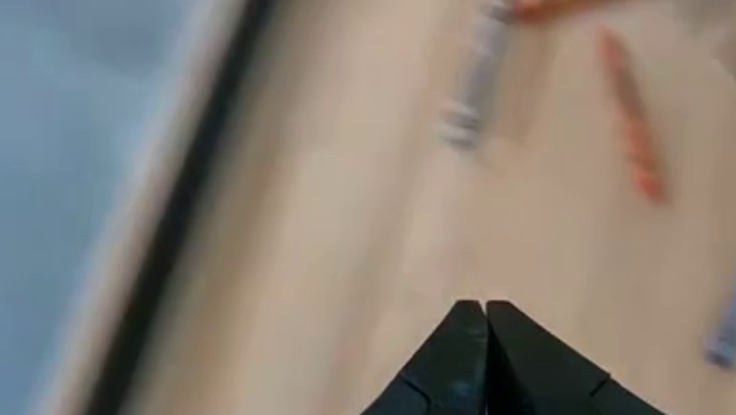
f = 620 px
Give me the range from the camera to the surface at 647,41. Report lengths in cm. Just the number.
Answer:
29.9
Is the surface at 683,102 in excess of 20 centimeters from the lens?
Answer:
yes
How far is the surface at 343,268 from me, looking through this camera, in cm? Just the number.
Answer:
30.0
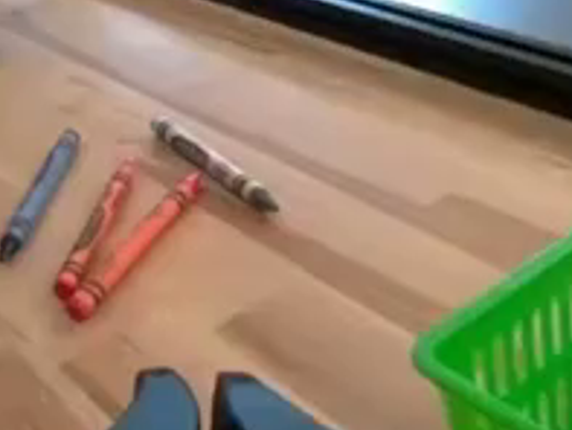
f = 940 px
Give me the range from the camera to the surface at 381,411. Report lengths in cm. Just the number.
Answer:
27.8
Is the surface at 564,245 in excess of 12 centimeters from the lens?
Answer:
yes
How far is the surface at 15,257 from me, looking through this camera, in cm? Just the number.
Answer:
35.2
